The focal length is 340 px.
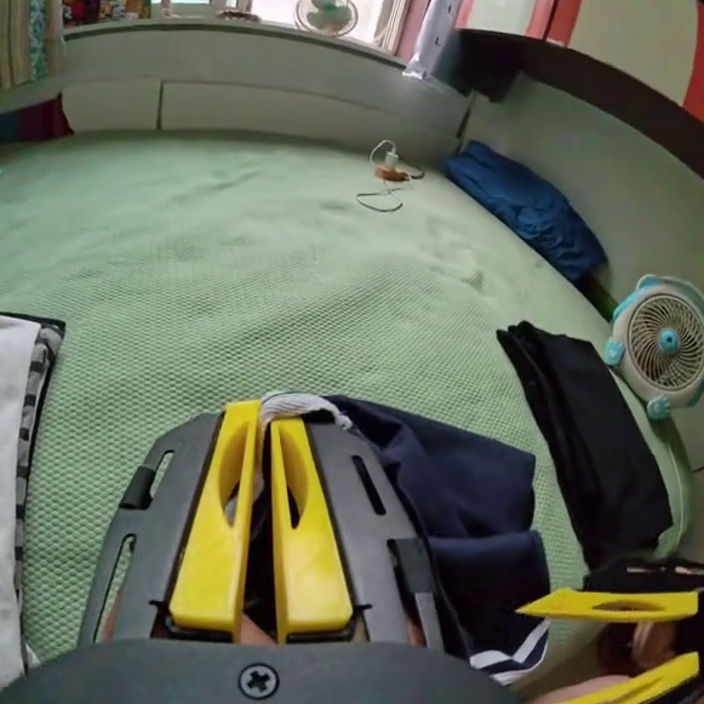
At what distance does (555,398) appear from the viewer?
48.6cm

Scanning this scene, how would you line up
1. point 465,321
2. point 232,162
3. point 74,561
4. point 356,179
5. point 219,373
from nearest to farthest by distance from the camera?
point 74,561 → point 219,373 → point 465,321 → point 232,162 → point 356,179

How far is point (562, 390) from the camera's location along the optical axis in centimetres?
48.4

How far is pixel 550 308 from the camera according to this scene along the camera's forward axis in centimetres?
83.5

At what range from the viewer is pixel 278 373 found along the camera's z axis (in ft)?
1.26

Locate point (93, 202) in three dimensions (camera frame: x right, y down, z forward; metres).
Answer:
(-0.516, -0.354, 0.564)

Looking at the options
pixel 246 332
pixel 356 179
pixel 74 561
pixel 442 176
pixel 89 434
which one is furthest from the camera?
pixel 442 176

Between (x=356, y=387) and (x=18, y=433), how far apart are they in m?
0.36

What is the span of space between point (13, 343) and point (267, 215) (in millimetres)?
551

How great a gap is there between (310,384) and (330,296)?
0.18 meters

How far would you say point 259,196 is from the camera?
75.3 cm

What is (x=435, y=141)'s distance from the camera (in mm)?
1579

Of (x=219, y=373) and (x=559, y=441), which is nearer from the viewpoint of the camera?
(x=219, y=373)

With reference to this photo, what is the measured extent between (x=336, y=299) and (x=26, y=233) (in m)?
0.61

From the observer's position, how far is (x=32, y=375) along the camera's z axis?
0.770 feet

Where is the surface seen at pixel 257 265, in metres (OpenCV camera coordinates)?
(-0.144, -0.140, 0.527)

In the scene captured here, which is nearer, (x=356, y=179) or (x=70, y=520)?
(x=70, y=520)

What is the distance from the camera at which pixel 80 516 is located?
8.09 inches

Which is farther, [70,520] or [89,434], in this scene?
[89,434]

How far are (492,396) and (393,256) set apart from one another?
347mm

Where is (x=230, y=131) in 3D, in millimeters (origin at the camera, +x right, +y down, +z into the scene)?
(-420, -911, 1190)

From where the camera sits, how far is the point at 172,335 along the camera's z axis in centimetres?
37.3

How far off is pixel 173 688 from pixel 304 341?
1.351 feet
